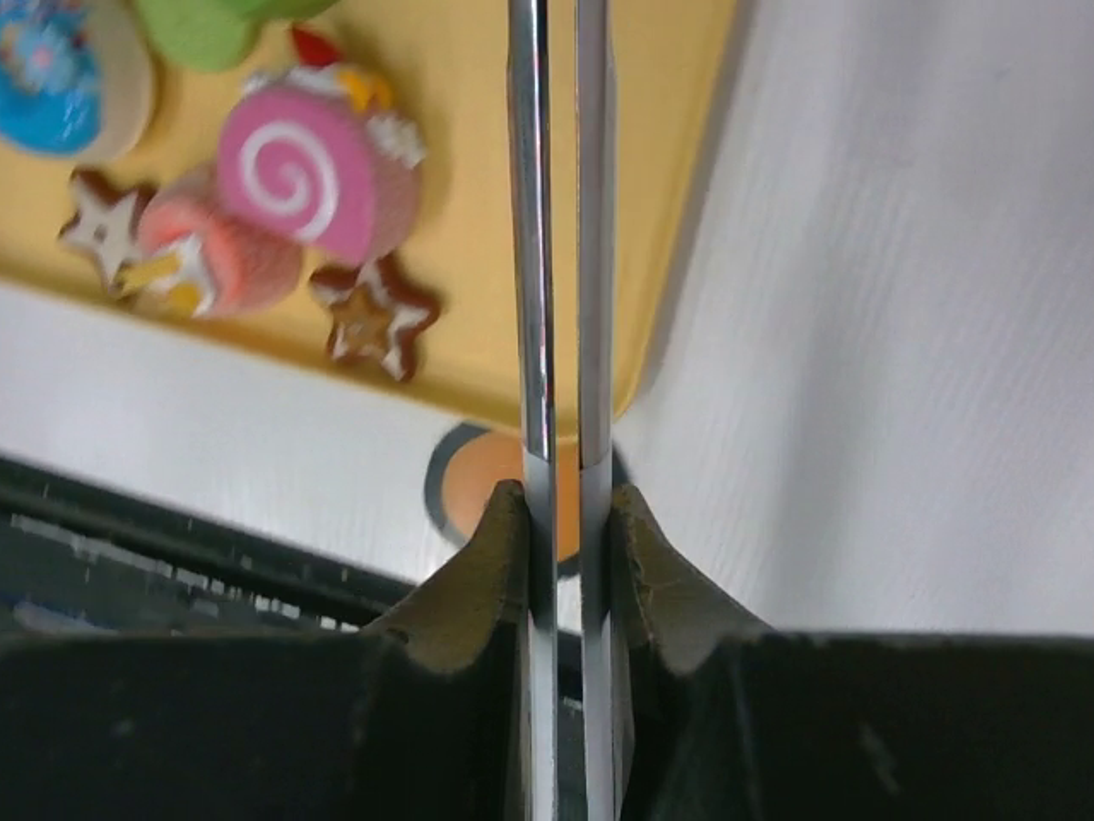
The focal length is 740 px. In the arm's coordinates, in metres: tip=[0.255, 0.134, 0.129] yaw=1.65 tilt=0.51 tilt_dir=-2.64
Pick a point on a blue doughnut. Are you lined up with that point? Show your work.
Blue doughnut: pixel (35, 93)
Spot straight below the gripper: (657, 316)
Gap right in the image ≈ -0.209 m
Gap up in the image ≈ 0.074 m
Image right, in the arm's axes = (cos(yaw), sin(yaw)) = (cos(1.65), sin(1.65)) = (-0.079, 0.997)
Image up, in the arm's axes = (-sin(yaw), cos(yaw)) = (-0.997, -0.079)
Move = gap right · image right + gap up · image up = -0.209 · (-0.079, 0.997) + 0.074 · (-0.997, -0.079) = (-0.057, -0.214) m
Target = tip + move = (0.255, 0.134) + (-0.057, -0.214) = (0.198, -0.080) m
Length of the move = √((-0.057)² + (-0.214)²) = 0.221 m
Lined up (within 0.02 m)? 0.221 ≥ 0.02, so no
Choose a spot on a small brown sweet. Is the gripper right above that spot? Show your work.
Small brown sweet: pixel (382, 308)
Spot straight below the gripper: (657, 316)
Gap right in the image ≈ -0.099 m
Gap up in the image ≈ 0.001 m
Image right, in the arm's axes = (cos(yaw), sin(yaw)) = (cos(1.65), sin(1.65)) = (-0.079, 0.997)
Image up, in the arm's axes = (-sin(yaw), cos(yaw)) = (-0.997, -0.079)
Move = gap right · image right + gap up · image up = -0.099 · (-0.079, 0.997) + 0.001 · (-0.997, -0.079) = (0.007, -0.099) m
Target = tip + move = (0.255, 0.134) + (0.007, -0.099) = (0.262, 0.035) m
Length of the move = √(0.007² + (-0.099)²) = 0.099 m
Lined up (within 0.02 m)? 0.099 ≥ 0.02, so no
